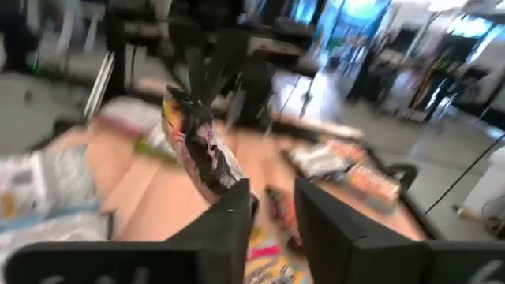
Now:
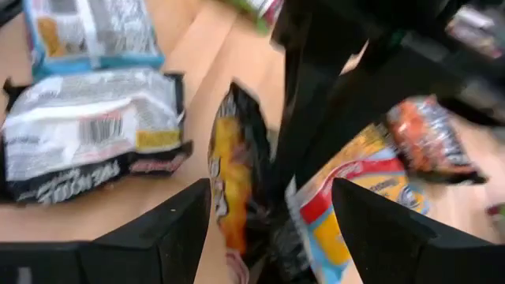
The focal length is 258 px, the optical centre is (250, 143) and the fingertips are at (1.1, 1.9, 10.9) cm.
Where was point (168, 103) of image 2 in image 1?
[99, 235]
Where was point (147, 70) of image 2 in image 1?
[84, 215]
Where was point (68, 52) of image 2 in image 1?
[20, 211]
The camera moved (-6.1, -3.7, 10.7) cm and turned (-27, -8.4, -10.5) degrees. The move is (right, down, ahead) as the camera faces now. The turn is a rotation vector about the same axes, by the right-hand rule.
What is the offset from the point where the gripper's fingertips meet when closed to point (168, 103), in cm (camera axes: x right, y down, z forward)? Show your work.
Match in image 1: (99, 235)
Lens distortion: small, but the point shifts too little to triangulate reliably
Depth by eye ~ 21.8 cm
Right of the camera = (x - centre x) * depth / focal length = (168 - 250) * 21.8 / 258 = -6.9 cm
Down from the camera = (y - centre y) * depth / focal length = (103 - 143) * 21.8 / 258 = -3.4 cm
Offset = (right, down, depth) - fingertips = (-6.9, -3.4, 21.8) - (1.1, 1.9, 10.9) = (-8.0, -5.3, 10.9) cm
Between the fingers? no
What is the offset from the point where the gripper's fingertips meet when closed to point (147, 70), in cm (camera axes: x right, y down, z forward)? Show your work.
Match in image 1: (84, 215)
Lens distortion: small, but the point shifts too little to triangulate reliably
Depth by eye ~ 23.2 cm
Right of the camera = (x - centre x) * depth / focal length = (147 - 250) * 23.2 / 258 = -9.3 cm
Down from the camera = (y - centre y) * depth / focal length = (70 - 143) * 23.2 / 258 = -6.6 cm
Offset = (right, down, depth) - fingertips = (-9.3, -6.6, 23.2) - (1.1, 1.9, 10.9) = (-10.4, -8.5, 12.3) cm
Between the fingers? no
